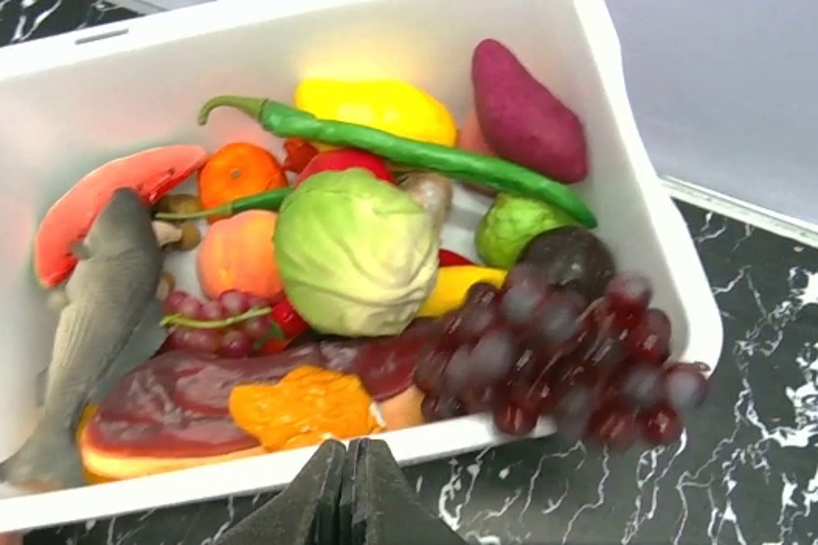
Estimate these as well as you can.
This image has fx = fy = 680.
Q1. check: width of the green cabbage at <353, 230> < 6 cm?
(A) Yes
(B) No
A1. B

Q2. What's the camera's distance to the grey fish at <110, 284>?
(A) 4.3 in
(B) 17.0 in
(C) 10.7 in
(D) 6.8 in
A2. B

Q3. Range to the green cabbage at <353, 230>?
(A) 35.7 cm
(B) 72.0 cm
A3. A

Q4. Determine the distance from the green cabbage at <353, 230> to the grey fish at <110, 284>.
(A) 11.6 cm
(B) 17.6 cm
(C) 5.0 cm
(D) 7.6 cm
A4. B

